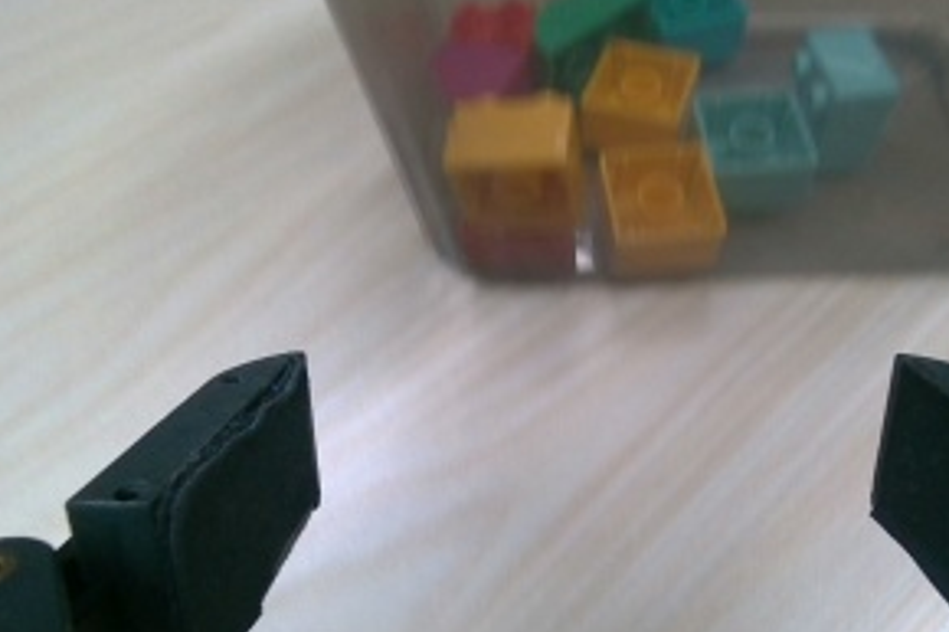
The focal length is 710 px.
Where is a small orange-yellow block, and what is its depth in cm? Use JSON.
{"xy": [636, 96], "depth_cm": 15.4}
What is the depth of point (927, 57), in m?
0.143
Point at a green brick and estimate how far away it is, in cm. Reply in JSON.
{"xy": [597, 11], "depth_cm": 13.3}
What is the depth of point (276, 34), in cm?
30.1
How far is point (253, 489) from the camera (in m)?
0.080
